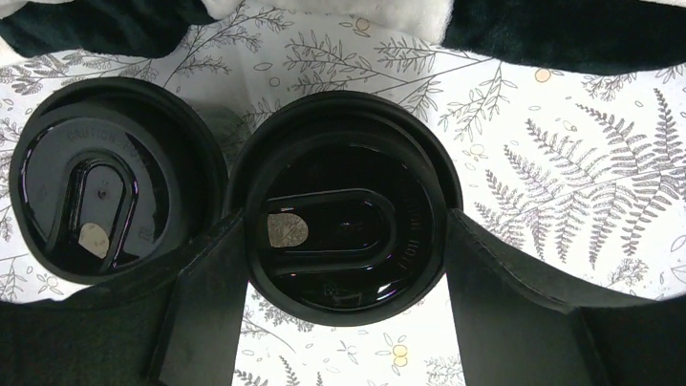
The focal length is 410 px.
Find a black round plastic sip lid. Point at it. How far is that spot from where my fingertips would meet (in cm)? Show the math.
Where the fingertips would meet: at (352, 213), depth: about 14.9 cm
Black round plastic sip lid: at (118, 171), depth: about 15.5 cm
Forward = object depth - fingertip depth = 15.5 - 14.9 = 0.6 cm
Right of the fingertips: about -8.9 cm
Down from the fingertips: about -1.5 cm
Straight-line distance = sqrt(forward^2 + right^2 + down^2) = sqrt(0.6^2 + (-8.9)^2 + (-1.5)^2) = 9.0 cm
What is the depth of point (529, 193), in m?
0.247
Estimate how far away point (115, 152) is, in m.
0.152
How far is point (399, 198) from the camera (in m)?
0.142
